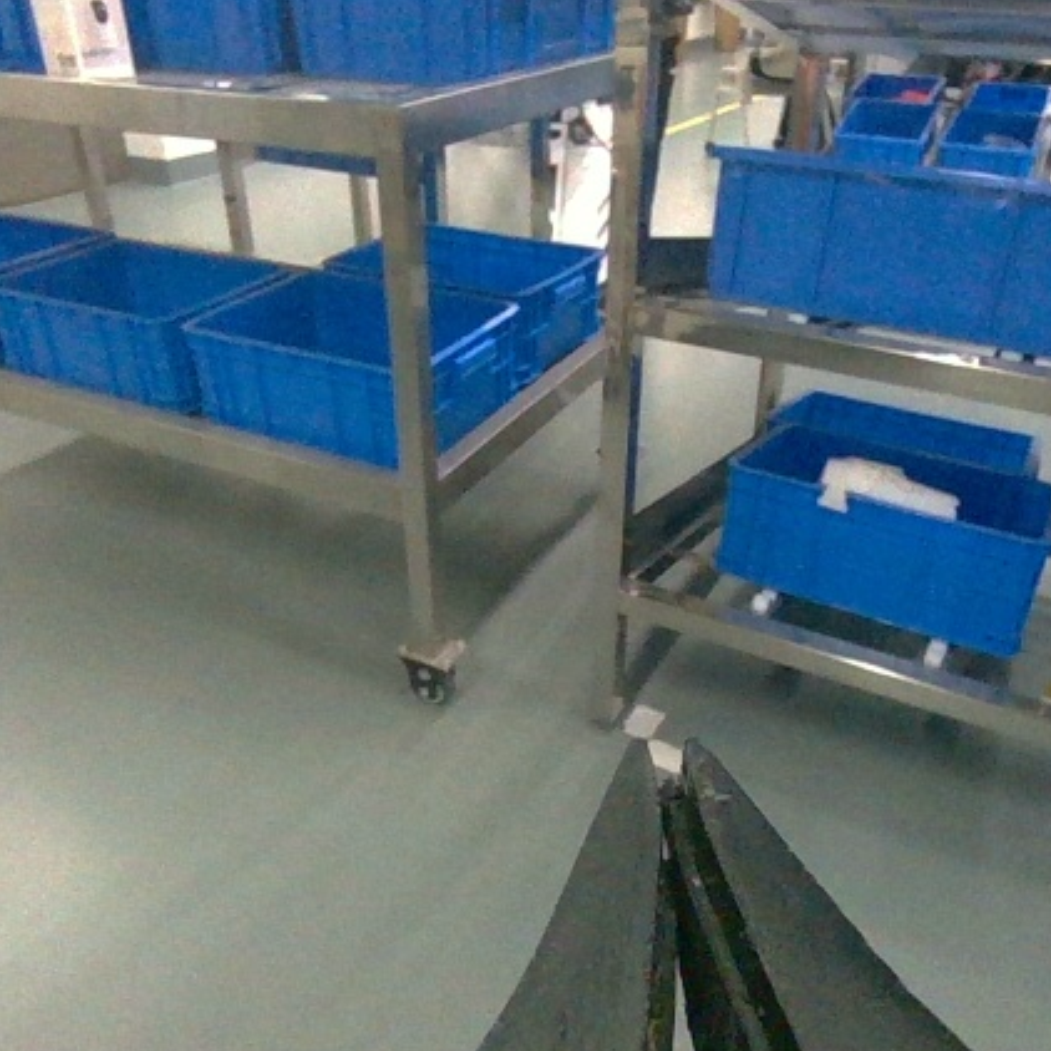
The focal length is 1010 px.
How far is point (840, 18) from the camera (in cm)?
133.6
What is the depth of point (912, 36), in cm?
138.8
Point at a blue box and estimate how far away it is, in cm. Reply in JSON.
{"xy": [501, 267], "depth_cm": 195.4}
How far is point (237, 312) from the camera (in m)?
1.642
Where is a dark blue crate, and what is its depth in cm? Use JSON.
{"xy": [940, 579], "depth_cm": 129.6}
